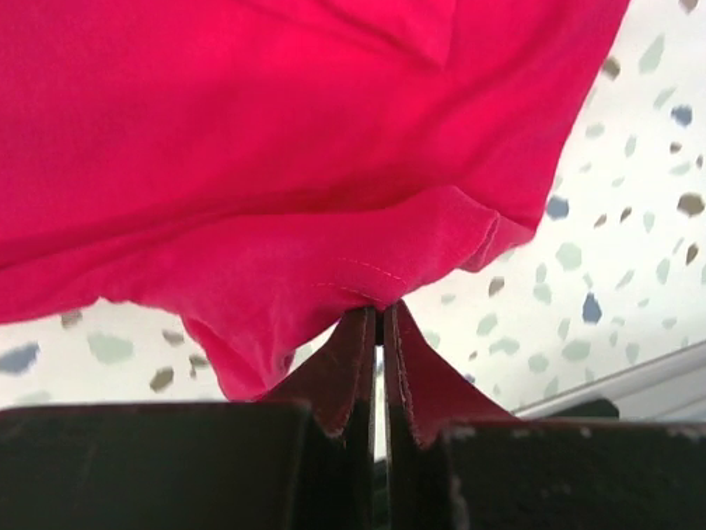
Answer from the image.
distance camera the spot at [362, 143]
In centimeters, please. Reply in plain English. By my estimate, the spot at [362, 143] is 24.2 cm from the camera.
I'd like to know the distance between the spot at [649, 271] and the spot at [561, 356]. In centimeters, please. Reply in plain English. The straight-line distance between the spot at [649, 271] and the spot at [561, 356] is 7.4 cm.
Out of the spot at [420, 383] and the spot at [486, 118], which is closer in? Reply in plain English. Out of the spot at [420, 383] and the spot at [486, 118], closest to the camera is the spot at [420, 383].
What's the depth of the spot at [561, 356] in this frame, in centimeters? Reply in plain English. By my estimate, the spot at [561, 356] is 32.8 cm from the camera.
Which sits closer to the camera, the spot at [191, 44] or the spot at [649, 271], in this frame? Reply in plain English. Of the spot at [191, 44] and the spot at [649, 271], the one in front from the camera's view is the spot at [191, 44].
